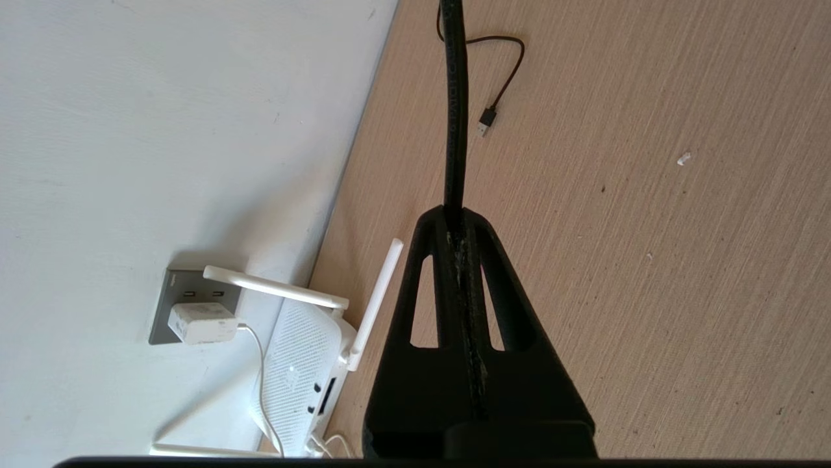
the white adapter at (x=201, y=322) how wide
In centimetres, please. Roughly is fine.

Around 5 cm.

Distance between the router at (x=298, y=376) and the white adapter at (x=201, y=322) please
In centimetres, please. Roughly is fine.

Around 14 cm.

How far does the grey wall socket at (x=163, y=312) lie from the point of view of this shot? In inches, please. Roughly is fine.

Around 17 in.

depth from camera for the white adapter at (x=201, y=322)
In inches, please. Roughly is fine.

Around 17 in.

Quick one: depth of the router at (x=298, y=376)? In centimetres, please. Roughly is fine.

Around 51 cm.

